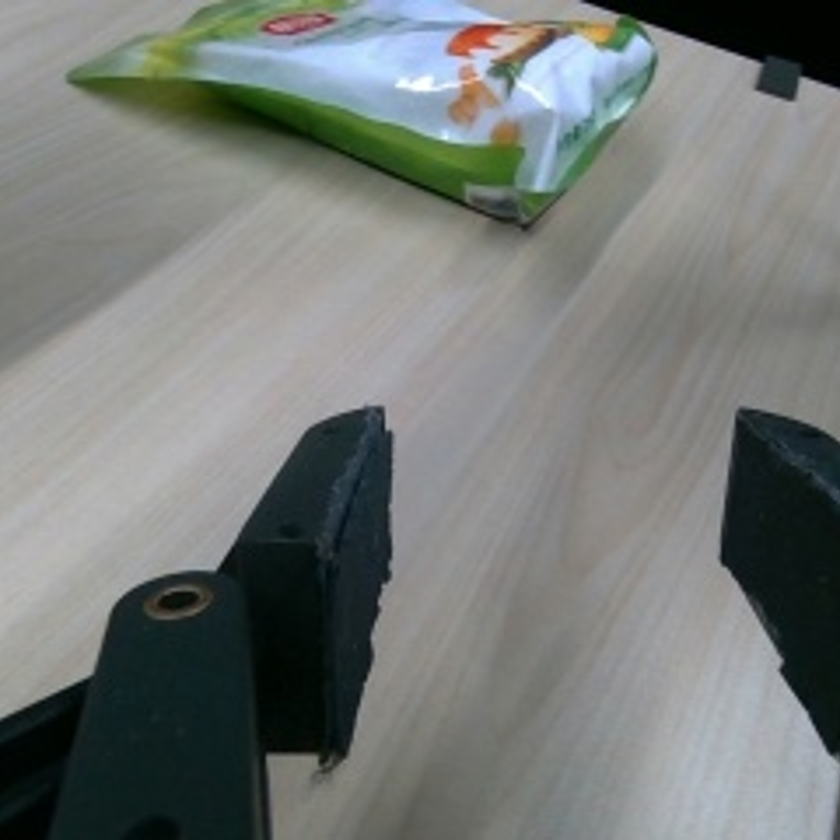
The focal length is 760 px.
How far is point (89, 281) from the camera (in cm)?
22.5
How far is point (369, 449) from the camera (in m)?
0.093
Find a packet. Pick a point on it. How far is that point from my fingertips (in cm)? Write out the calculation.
Where the fingertips would meet: pixel (558, 471), depth ≈ 11.4 cm
Packet: pixel (481, 103), depth ≈ 25.5 cm
Forward = object depth − fingertip depth = 25.5 − 11.4 = 14.1 cm
Right of the fingertips ≈ -1.4 cm
Down from the fingertips ≈ -11.4 cm
Straight-line distance = √(forward² + right² + down²) = √(14.1² + (-1.4)² + (-11.4)²) = 18.2 cm
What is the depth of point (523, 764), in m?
0.152
